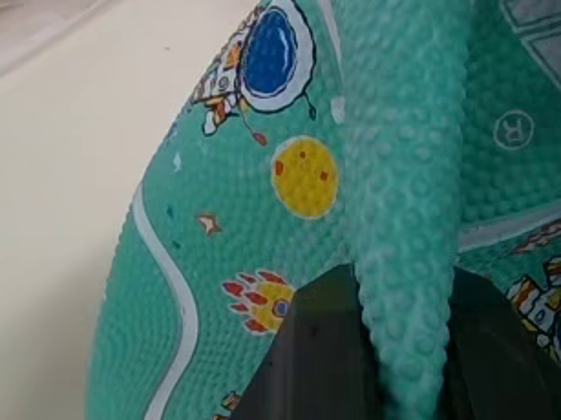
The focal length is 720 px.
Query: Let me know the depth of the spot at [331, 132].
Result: 10.2 cm
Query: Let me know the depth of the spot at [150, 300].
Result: 13.4 cm
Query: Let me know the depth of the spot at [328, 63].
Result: 10.0 cm
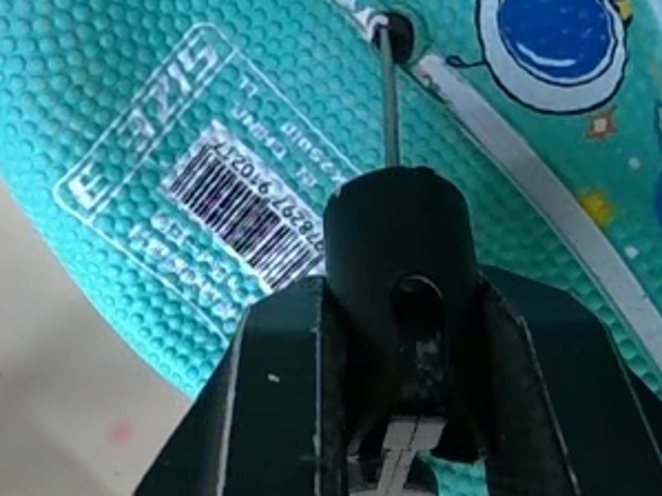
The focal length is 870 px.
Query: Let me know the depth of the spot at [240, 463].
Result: 6.8 cm
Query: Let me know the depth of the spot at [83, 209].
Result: 12.4 cm
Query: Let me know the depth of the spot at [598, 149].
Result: 10.3 cm
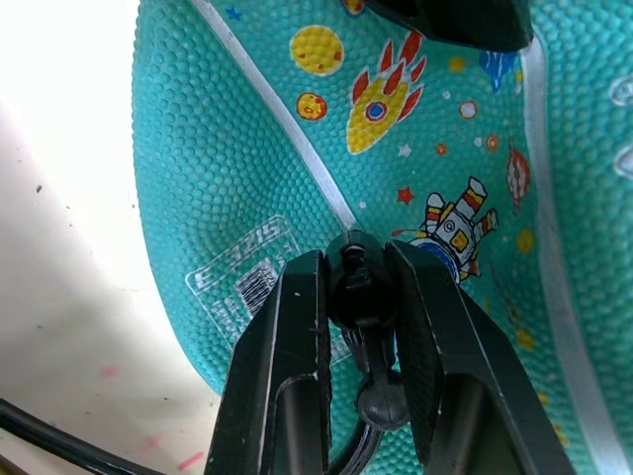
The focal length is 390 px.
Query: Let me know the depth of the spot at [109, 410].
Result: 16.9 cm
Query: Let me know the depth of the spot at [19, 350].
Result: 16.0 cm
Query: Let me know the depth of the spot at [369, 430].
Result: 9.6 cm
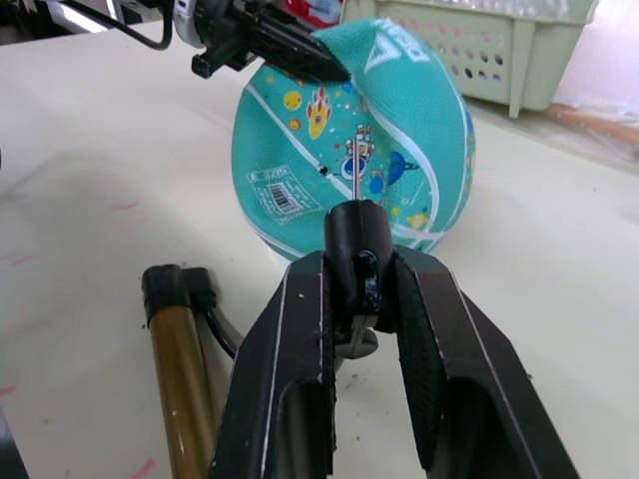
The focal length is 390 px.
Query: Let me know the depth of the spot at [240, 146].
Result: 28.4 cm
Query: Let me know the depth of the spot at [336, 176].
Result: 26.5 cm
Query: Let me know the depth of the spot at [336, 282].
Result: 9.1 cm
